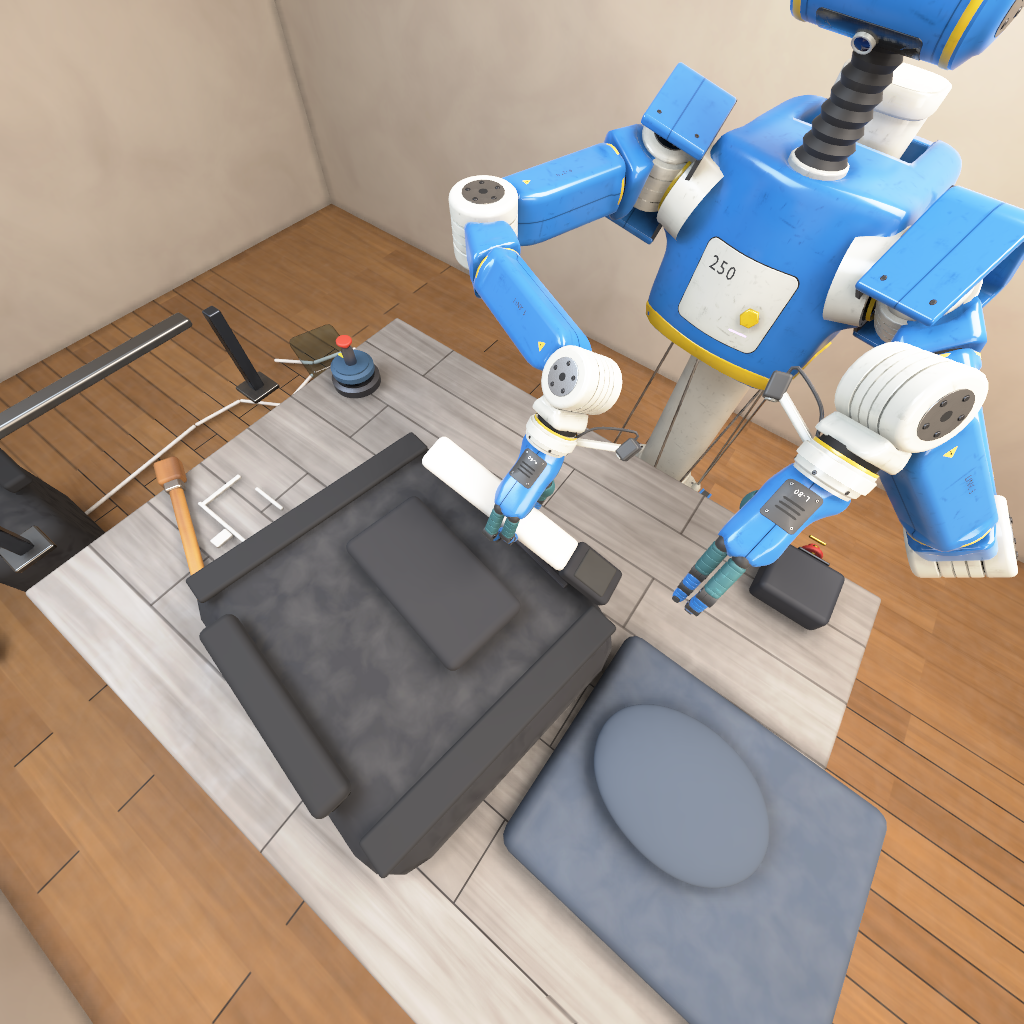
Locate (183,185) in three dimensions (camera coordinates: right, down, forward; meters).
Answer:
(-1.548, -1.539, 2.124)

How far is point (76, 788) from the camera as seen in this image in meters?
1.285

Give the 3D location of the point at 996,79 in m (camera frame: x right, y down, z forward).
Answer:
(1.125, -1.005, 1.046)

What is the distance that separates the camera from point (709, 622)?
2.740 ft

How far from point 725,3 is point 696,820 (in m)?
1.918

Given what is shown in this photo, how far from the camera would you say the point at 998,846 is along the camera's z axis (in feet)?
4.337

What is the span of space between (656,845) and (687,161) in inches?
38.71

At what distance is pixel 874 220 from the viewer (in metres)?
0.588

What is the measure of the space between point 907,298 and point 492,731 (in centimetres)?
74.7

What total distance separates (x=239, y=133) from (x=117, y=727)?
263.0 centimetres

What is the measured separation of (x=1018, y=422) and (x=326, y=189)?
343.7 cm

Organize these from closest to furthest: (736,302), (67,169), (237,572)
1. (237,572)
2. (736,302)
3. (67,169)

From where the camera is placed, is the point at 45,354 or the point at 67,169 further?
the point at 45,354

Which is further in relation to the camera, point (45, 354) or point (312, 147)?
point (312, 147)

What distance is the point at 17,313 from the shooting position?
1902mm

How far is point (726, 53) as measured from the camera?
1.282 m

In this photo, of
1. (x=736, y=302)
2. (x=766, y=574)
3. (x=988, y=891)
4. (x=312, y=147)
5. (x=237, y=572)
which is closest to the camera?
(x=237, y=572)

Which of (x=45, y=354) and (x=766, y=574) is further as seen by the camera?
(x=45, y=354)

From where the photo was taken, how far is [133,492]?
68.84 inches

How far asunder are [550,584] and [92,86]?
2.625 meters

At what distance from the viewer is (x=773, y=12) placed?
1.177m

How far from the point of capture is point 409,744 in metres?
0.584

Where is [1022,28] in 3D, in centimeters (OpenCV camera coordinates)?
(111.3, -105.4, 98.2)
